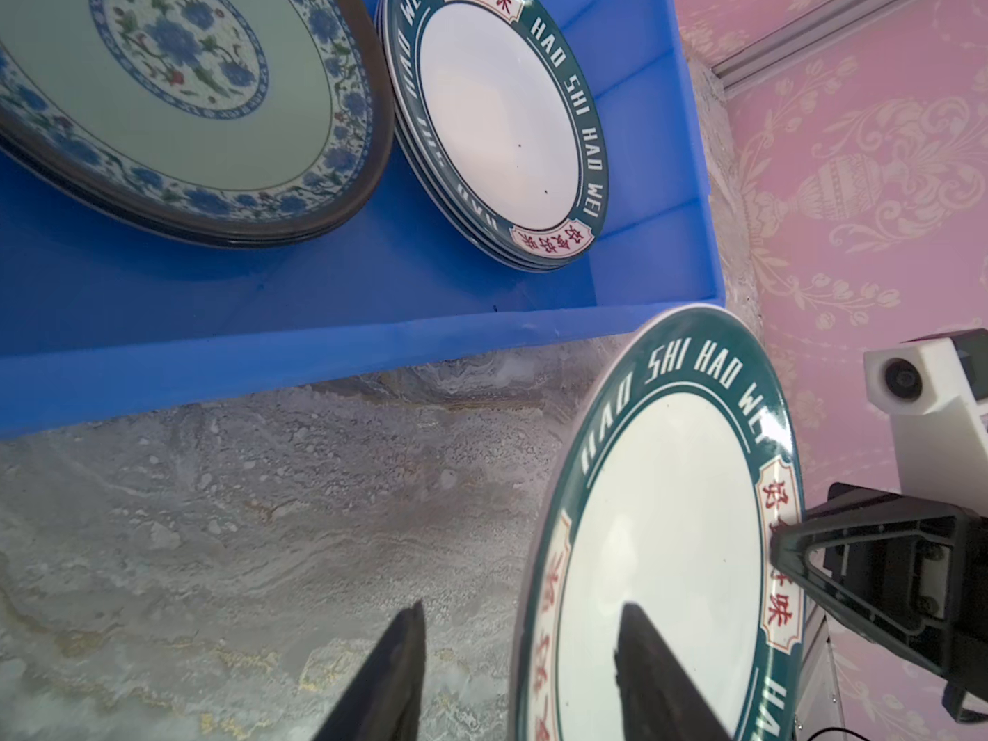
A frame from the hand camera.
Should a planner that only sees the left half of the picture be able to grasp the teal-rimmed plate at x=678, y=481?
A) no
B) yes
A

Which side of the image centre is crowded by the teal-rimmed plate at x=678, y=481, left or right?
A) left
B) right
B

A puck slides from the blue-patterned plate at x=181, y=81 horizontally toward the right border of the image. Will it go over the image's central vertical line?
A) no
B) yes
B

